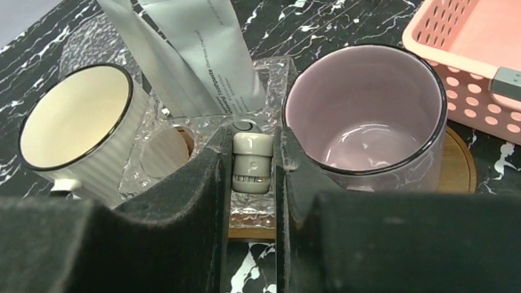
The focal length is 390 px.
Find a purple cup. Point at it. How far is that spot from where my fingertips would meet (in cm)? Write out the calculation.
Where the fingertips would meet: pixel (253, 136), depth ≈ 14.9 cm
Purple cup: pixel (366, 99), depth ≈ 26.4 cm
Forward = object depth − fingertip depth = 26.4 − 14.9 = 11.5 cm
Right of the fingertips ≈ 7.1 cm
Down from the fingertips ≈ -1.2 cm
Total distance = √(forward² + right² + down²) = √(11.5² + 7.1² + (-1.2)²) = 13.6 cm
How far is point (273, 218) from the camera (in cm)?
25.7
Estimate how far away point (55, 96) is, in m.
0.285
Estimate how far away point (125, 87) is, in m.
0.265
